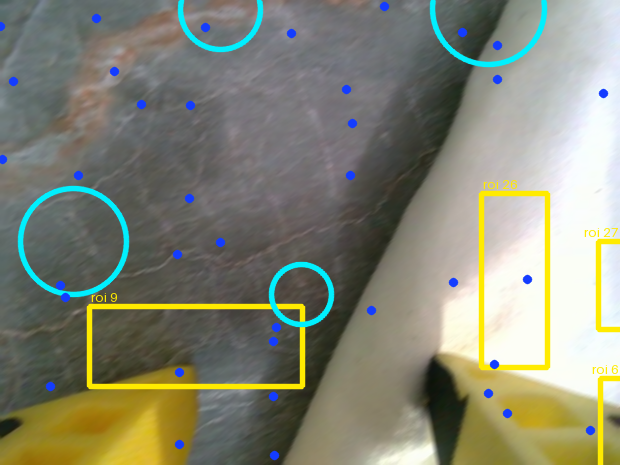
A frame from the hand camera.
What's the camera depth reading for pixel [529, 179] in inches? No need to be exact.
4
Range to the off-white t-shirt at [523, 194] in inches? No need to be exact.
4
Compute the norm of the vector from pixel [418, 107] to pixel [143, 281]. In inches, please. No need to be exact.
3
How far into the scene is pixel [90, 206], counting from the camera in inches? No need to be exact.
3
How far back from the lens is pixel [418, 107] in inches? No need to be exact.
4
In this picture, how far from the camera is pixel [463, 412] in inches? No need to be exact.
3
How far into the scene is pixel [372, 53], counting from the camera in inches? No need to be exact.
4
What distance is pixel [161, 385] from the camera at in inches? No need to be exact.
3
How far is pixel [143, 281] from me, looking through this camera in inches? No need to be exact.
3
